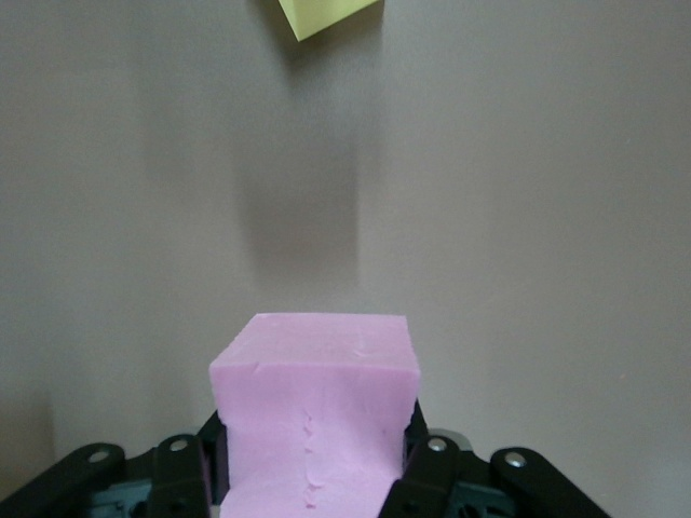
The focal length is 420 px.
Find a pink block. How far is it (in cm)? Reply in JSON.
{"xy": [315, 389], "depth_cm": 12.4}
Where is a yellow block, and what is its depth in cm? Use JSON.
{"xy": [310, 16], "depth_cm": 23.0}
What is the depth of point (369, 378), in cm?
12.3
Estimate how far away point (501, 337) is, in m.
0.297
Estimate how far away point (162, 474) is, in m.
0.100
